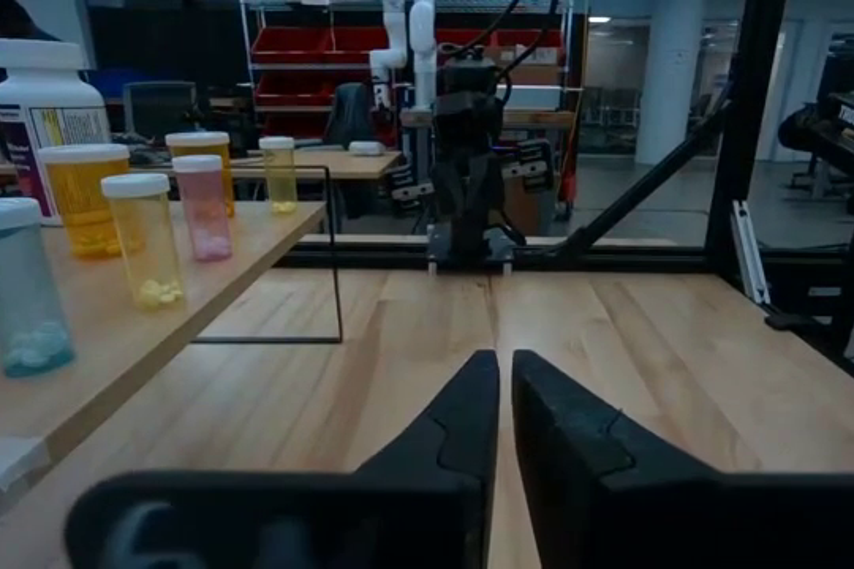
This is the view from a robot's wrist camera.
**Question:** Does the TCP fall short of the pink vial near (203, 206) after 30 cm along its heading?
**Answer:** no

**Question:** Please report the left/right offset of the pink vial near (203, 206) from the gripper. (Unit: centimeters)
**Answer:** left: 16.8

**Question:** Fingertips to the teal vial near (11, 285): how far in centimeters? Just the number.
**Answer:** 18.8

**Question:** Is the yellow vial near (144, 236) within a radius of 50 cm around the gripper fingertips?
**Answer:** yes

